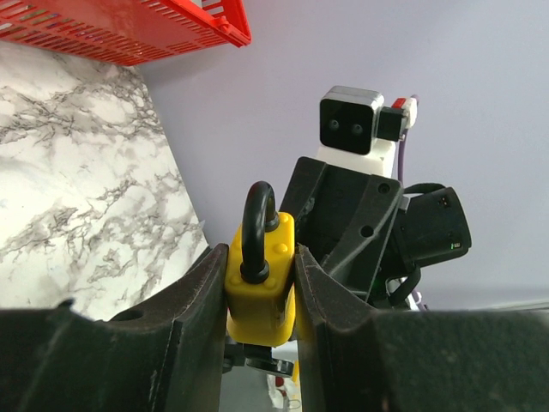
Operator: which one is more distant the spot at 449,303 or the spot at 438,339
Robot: the spot at 449,303
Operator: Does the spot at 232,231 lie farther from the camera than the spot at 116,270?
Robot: yes
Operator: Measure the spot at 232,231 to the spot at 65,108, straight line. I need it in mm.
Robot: roughly 439 millimetres
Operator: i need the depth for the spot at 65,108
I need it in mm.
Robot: roughly 474 millimetres
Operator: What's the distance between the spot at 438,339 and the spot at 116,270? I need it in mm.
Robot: roughly 541 millimetres
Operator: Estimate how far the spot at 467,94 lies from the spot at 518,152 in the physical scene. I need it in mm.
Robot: roughly 150 millimetres
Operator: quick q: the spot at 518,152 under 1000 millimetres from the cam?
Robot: yes
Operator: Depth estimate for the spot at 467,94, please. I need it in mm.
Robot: roughly 613 millimetres
